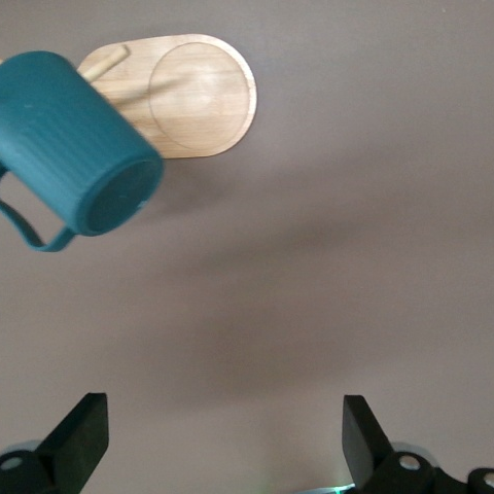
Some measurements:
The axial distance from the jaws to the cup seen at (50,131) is 85 mm.
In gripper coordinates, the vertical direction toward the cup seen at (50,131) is up.
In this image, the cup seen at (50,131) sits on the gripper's left.
